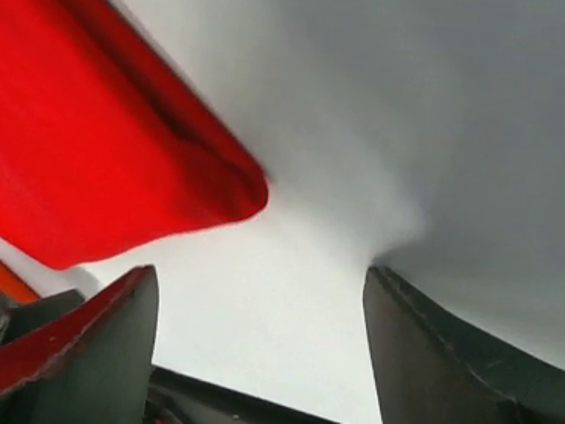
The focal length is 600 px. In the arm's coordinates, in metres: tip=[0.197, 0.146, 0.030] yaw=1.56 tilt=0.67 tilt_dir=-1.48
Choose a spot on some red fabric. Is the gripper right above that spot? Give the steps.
Red fabric: at (89, 156)
Spot straight below the gripper: (299, 248)
Error right in the picture ~ -0.070 m
Error up in the picture ~ -0.002 m
Picture right, in the arm's axes = (cos(yaw), sin(yaw)) = (cos(1.56), sin(1.56)) = (0.011, 1.000)
Picture up, in the arm's axes = (-sin(yaw), cos(yaw)) = (-1.000, 0.011)
Move = error right * picture right + error up * picture up = -0.070 * (0.011, 1.000) + (-0.002) * (-1.000, 0.011) = (0.001, -0.070) m
Goal = tip + move = (0.197, 0.146) + (0.001, -0.070) = (0.198, 0.076) m
Distance to move = sqrt(0.001**2 + (-0.070)**2) = 0.070 m
Lined up (within 0.02 m)? 0.070 >= 0.02, so no
